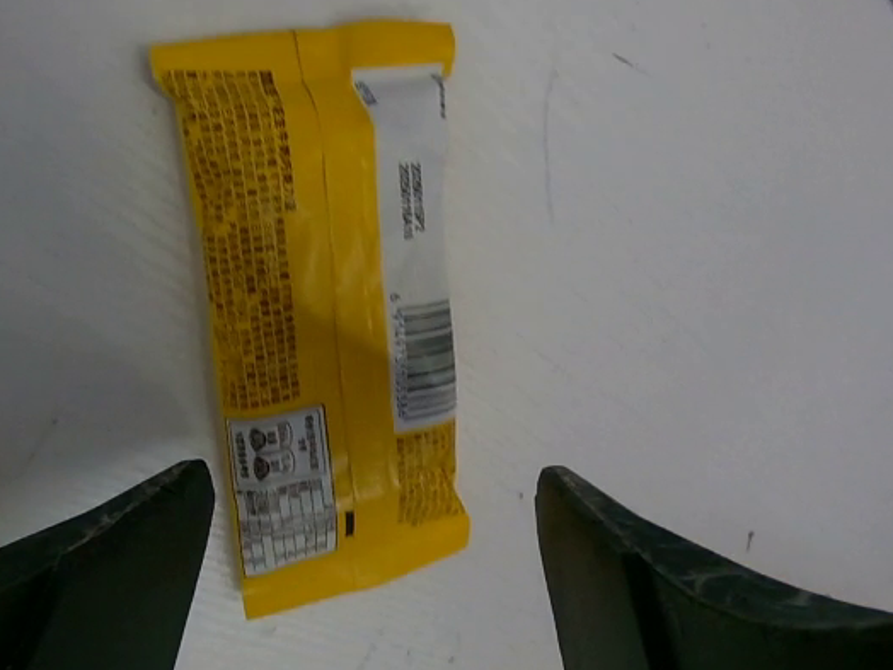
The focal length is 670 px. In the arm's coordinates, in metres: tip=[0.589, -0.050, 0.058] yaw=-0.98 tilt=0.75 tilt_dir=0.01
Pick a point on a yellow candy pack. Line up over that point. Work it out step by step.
Yellow candy pack: at (322, 295)
Where the gripper would land: (342, 456)
Gap right in the image ~ -0.005 m
Gap up in the image ~ 0.039 m
Image right, in the arm's axes = (cos(yaw), sin(yaw)) = (cos(-0.98), sin(-0.98)) = (0.557, -0.830)
Image up, in the arm's axes = (-sin(yaw), cos(yaw)) = (0.830, 0.557)
Move = gap right * image right + gap up * image up = -0.005 * (0.557, -0.830) + 0.039 * (0.830, 0.557) = (0.030, 0.026) m
Goal = tip + move = (0.589, -0.050) + (0.030, 0.026) = (0.619, -0.024) m
Distance to move = sqrt(0.030**2 + 0.026**2) = 0.040 m
Lined up before moving (within 0.02 m)? 0.040 >= 0.02, so no
